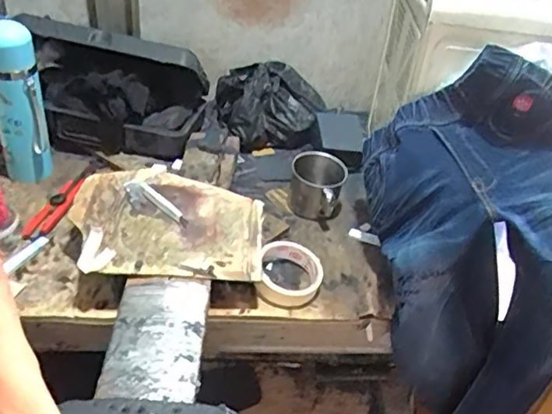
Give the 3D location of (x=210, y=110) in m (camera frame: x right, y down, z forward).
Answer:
(-0.119, -0.176, 1.058)

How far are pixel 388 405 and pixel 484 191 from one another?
1.039 metres

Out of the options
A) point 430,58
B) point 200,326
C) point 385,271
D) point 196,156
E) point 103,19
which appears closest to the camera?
point 200,326

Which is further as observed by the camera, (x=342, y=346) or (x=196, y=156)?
(x=196, y=156)

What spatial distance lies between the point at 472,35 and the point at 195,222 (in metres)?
0.438

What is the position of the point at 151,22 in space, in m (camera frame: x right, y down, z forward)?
(-0.238, -0.353, 1.111)

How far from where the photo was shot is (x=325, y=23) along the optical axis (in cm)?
108.2

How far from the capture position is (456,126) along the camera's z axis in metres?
0.723

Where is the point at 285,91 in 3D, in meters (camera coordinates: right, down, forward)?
(0.017, -0.206, 1.019)

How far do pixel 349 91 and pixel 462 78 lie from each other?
0.455 meters

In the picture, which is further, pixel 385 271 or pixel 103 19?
pixel 103 19

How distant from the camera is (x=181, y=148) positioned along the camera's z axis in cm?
92.9

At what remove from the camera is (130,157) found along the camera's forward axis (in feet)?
3.049

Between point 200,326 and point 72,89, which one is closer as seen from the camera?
point 200,326

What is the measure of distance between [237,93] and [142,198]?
0.300m

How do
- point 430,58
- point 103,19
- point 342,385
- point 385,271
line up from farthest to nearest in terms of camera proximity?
point 342,385 → point 103,19 → point 385,271 → point 430,58

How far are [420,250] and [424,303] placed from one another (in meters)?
0.061

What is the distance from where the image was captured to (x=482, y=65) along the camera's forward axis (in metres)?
0.672

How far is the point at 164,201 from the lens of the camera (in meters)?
0.779

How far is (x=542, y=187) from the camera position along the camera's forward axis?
652 mm

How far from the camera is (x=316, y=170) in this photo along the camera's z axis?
2.980ft

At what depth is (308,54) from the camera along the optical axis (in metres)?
1.129

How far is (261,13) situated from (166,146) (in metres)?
0.353
